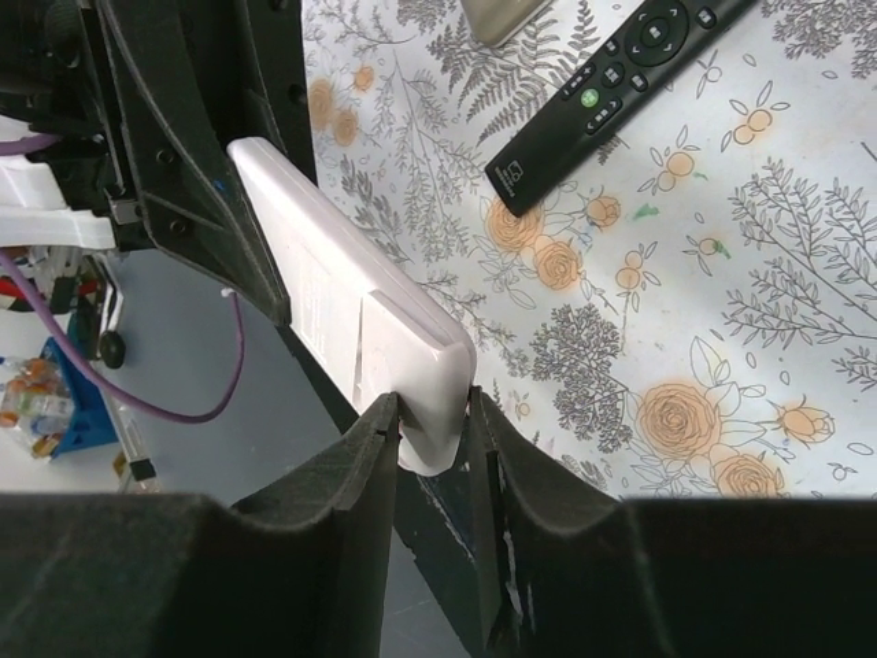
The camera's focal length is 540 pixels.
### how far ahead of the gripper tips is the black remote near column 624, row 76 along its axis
18.6 centimetres

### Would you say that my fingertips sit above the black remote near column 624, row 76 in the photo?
no

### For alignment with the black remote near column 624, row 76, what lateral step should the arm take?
9.2 centimetres right

